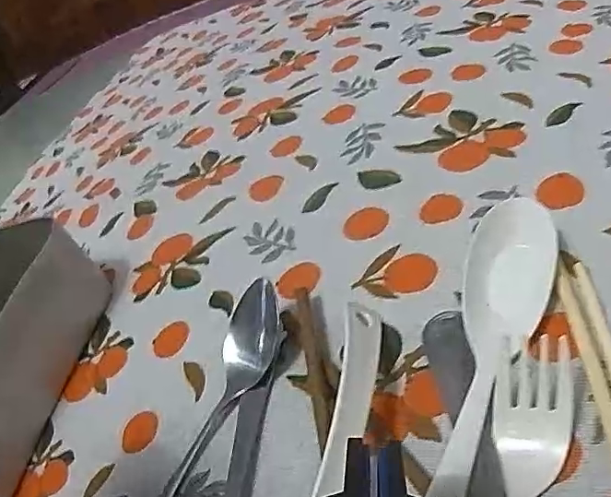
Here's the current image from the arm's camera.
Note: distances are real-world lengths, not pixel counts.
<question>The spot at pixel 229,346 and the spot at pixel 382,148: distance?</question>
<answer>roughly 13.7 centimetres</answer>
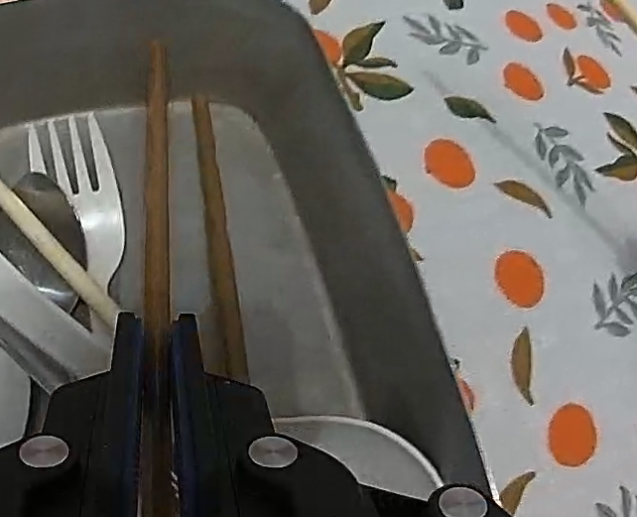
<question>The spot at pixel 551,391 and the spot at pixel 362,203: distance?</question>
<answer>roughly 9.7 centimetres</answer>
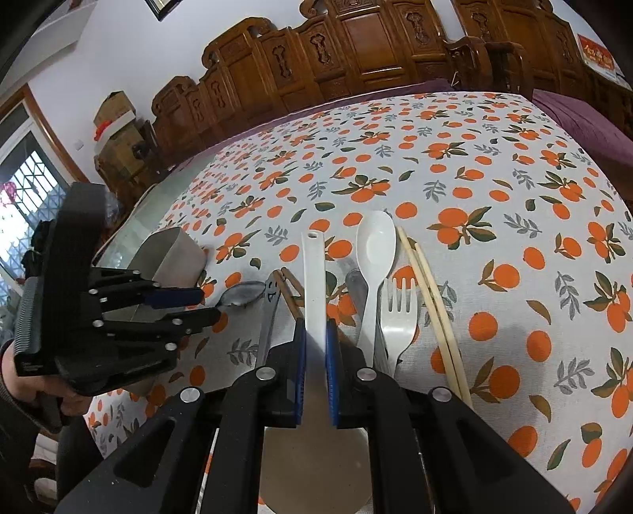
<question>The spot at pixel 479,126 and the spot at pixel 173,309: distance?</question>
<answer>roughly 47.3 centimetres</answer>
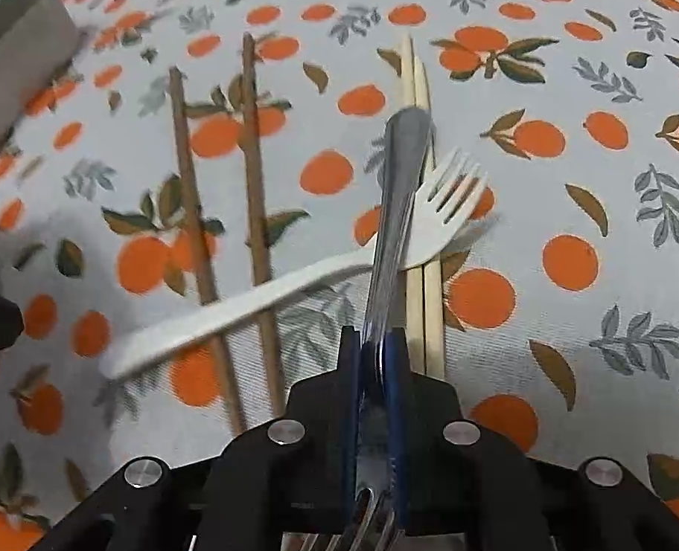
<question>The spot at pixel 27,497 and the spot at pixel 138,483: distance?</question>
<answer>roughly 12.6 centimetres</answer>
